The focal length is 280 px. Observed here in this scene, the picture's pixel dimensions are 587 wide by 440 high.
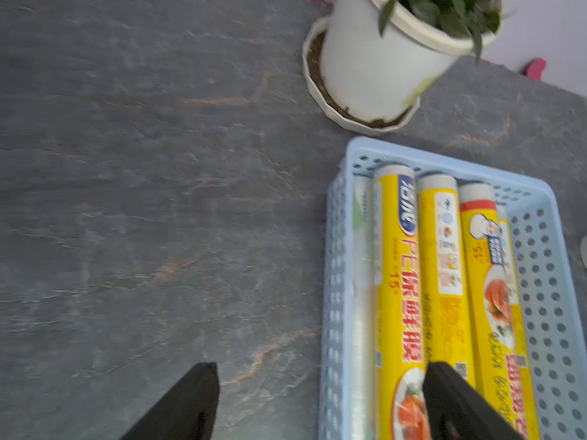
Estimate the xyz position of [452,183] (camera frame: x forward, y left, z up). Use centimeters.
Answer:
(26.8, -16.2, 3.5)

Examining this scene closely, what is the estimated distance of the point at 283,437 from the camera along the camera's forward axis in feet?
0.82

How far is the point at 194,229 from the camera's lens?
0.918ft

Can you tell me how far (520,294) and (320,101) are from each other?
320 millimetres

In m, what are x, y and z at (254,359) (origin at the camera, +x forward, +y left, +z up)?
(0.261, 0.035, -0.122)

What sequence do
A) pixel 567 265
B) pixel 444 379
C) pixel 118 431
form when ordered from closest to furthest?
pixel 444 379 < pixel 118 431 < pixel 567 265

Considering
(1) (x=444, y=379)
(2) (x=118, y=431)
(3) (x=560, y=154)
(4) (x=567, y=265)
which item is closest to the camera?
(1) (x=444, y=379)

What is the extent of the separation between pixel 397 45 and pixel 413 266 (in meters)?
0.18

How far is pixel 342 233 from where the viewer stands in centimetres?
25.4

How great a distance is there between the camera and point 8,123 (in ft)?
0.89

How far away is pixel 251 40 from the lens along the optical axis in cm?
35.3

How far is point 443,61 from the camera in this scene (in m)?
0.24

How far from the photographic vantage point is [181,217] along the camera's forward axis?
0.28 m

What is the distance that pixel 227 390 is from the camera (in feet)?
0.82

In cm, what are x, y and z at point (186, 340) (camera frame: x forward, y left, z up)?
(25.4, 9.3, -10.1)

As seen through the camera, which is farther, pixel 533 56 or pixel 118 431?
pixel 533 56

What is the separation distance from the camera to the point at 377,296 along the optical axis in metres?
0.24

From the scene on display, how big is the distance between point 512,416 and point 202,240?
1.007 ft

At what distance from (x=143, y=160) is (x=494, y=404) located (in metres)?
0.38

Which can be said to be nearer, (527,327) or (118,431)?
(118,431)

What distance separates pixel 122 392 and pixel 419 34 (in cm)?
36.4

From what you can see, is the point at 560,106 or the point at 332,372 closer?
the point at 332,372

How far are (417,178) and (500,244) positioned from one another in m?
0.10
